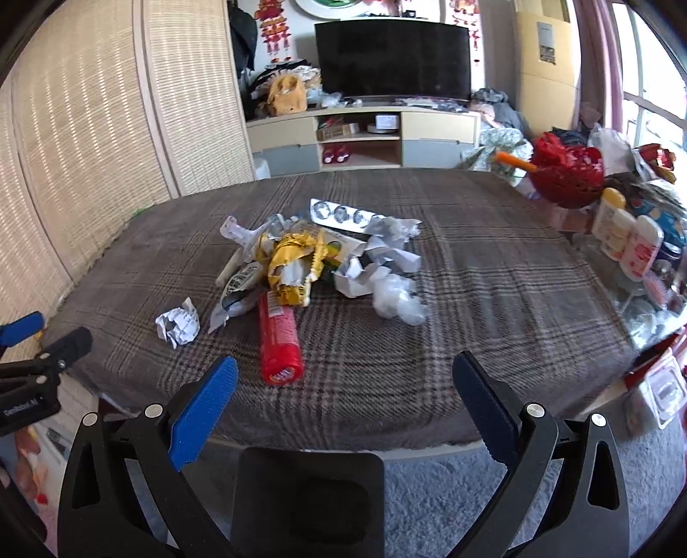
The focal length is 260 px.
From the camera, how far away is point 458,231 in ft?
1.136

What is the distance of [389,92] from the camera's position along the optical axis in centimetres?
144.8

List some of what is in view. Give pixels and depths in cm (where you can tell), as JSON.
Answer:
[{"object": "white plastic bottles", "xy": [623, 238]}, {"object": "black flat television screen", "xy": [393, 59], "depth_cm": 129.0}, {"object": "grey plaid tablecloth", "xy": [429, 343], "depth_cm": 21.8}]

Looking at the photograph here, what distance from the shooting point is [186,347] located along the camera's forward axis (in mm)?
236

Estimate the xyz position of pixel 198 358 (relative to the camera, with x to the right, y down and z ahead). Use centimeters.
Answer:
(-14.2, 7.5, 22.5)

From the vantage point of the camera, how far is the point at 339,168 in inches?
60.28

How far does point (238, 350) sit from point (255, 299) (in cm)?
5.4

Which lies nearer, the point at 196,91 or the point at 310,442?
the point at 310,442

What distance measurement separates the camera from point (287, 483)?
256 mm

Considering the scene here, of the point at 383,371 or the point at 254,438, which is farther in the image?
the point at 254,438

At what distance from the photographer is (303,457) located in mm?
282

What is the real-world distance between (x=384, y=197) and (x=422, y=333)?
0.292 meters

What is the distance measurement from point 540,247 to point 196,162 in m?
1.015

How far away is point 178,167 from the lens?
69.5cm

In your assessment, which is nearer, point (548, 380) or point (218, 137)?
point (548, 380)

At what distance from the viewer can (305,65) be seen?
1310 millimetres

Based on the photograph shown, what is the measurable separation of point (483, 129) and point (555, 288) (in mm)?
1548

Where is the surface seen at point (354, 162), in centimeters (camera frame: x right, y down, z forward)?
(7.5, -76.5, 156.0)
